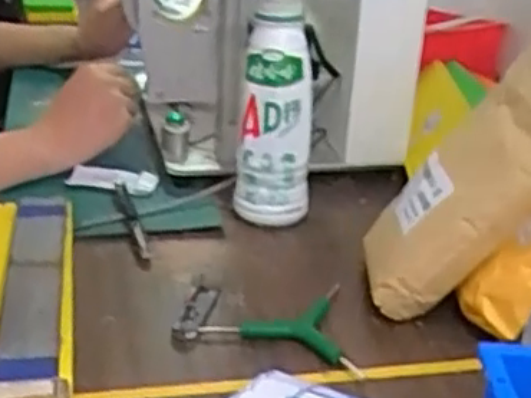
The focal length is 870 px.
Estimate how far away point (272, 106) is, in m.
0.733
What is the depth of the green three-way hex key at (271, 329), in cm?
60.9
